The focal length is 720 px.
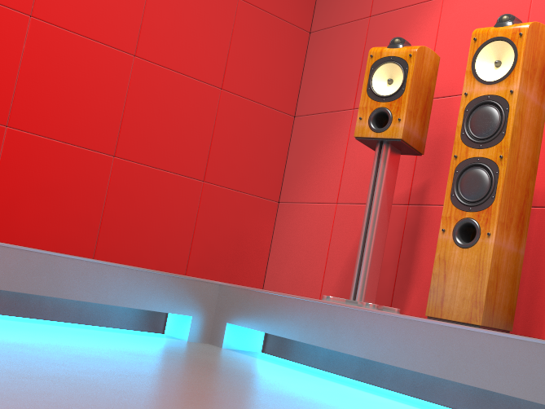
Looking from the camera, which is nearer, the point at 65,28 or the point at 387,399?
the point at 387,399

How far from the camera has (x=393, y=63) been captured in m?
2.76

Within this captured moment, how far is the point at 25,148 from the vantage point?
10.8 ft

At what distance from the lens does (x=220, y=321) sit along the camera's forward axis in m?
2.87

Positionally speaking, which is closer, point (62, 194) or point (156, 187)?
point (62, 194)

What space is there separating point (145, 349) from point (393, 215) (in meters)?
1.48

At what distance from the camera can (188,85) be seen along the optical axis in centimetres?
375

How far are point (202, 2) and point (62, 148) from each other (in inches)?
42.1

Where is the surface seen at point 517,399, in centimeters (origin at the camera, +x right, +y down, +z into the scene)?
(69, 55, 196)

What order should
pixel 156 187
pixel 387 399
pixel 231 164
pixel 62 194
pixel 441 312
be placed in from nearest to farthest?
pixel 387 399 < pixel 441 312 < pixel 62 194 < pixel 156 187 < pixel 231 164

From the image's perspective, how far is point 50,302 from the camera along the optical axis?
274 centimetres

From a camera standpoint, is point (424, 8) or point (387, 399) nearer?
point (387, 399)

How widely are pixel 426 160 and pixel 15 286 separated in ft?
5.93

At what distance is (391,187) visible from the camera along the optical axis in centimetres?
281

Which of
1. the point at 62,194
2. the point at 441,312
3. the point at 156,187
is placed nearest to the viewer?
the point at 441,312

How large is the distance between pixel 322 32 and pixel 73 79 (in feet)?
4.73

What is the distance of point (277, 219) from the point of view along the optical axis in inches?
160

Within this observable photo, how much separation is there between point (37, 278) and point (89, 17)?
145 cm

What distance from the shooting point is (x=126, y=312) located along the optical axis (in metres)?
2.91

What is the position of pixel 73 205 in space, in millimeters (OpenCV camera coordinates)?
(-914, 8, 3404)

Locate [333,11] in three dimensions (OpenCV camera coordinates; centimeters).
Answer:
(34, -107, 407)

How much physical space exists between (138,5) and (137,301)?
1.59 meters

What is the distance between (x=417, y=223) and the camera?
10.5 feet
